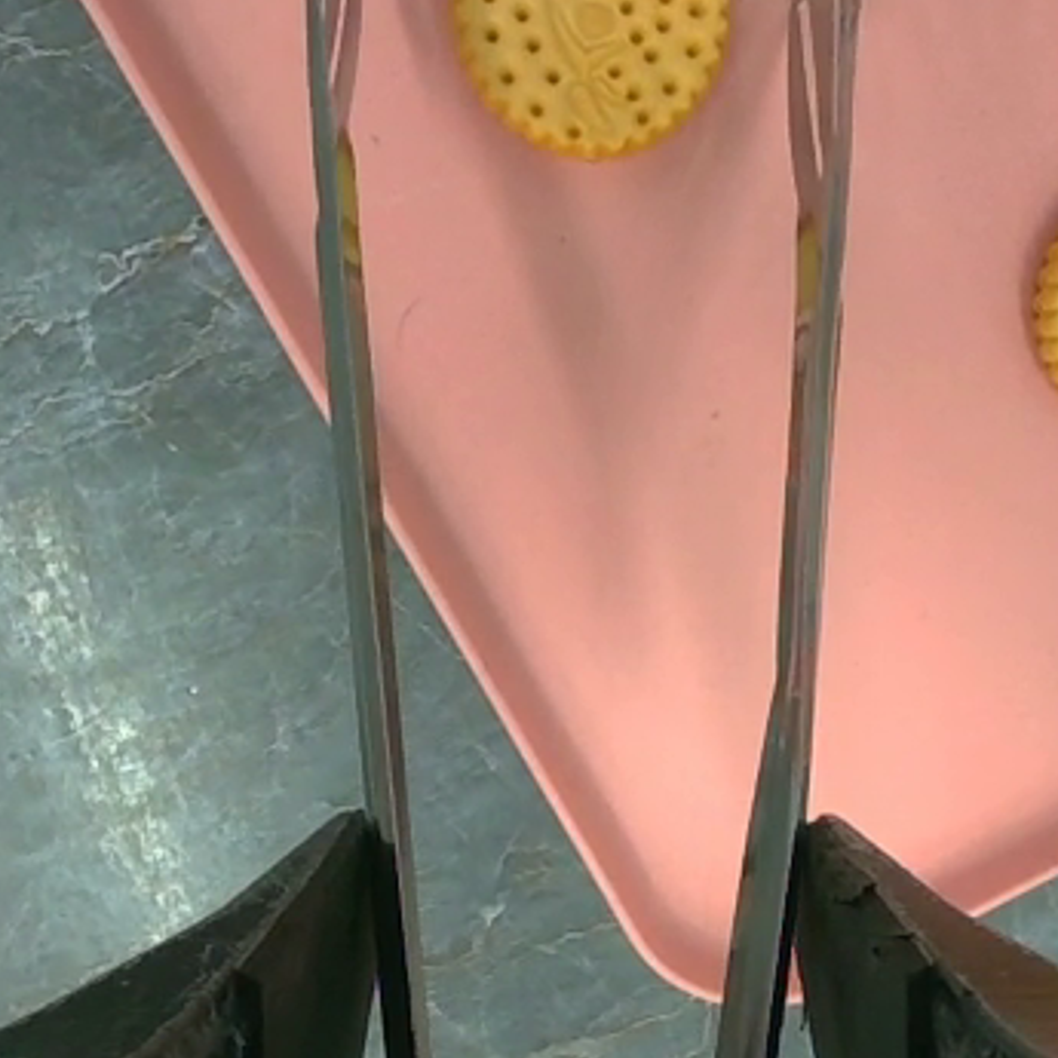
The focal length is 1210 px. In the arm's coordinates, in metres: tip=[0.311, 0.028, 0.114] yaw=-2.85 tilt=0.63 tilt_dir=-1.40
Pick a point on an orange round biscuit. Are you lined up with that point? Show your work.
Orange round biscuit: pixel (590, 53)
Where the gripper would land if lowered vertically: (541, 657)
Error right in the picture ≈ 0.009 m
Error up in the picture ≈ 0.110 m
Picture right, in the arm's axes = (cos(yaw), sin(yaw)) = (cos(-2.85), sin(-2.85)) = (-0.958, -0.287)
Picture up, in the arm's axes = (-sin(yaw), cos(yaw)) = (0.287, -0.958)
Move = error right × picture right + error up × picture up = 0.009 × (-0.958, -0.287) + 0.110 × (0.287, -0.958) = (0.023, -0.108) m
New position = tip + move = (0.311, 0.028) + (0.023, -0.108) = (0.334, -0.080) m
Length of the move = √(0.023² + (-0.108)²) = 0.110 m
Lined up (within 0.02 m)? 0.110 ≥ 0.02, so no
